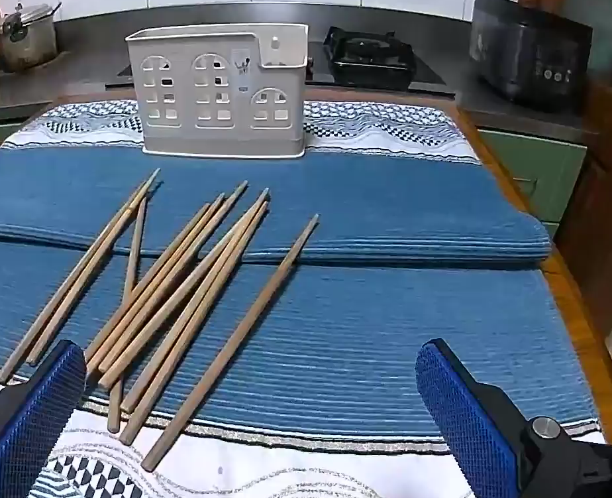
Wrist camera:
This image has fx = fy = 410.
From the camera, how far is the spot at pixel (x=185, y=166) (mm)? It's 431 mm away.
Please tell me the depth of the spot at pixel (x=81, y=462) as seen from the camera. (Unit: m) Approximately 0.184 m.
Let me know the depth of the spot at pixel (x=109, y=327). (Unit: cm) It's about 24.7 cm away.
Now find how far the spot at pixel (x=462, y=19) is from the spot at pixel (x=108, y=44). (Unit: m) roughly 1.137 m
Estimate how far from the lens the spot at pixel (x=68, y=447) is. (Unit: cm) Roughly 18.9 cm from the viewpoint.
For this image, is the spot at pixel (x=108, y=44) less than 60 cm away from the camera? No.
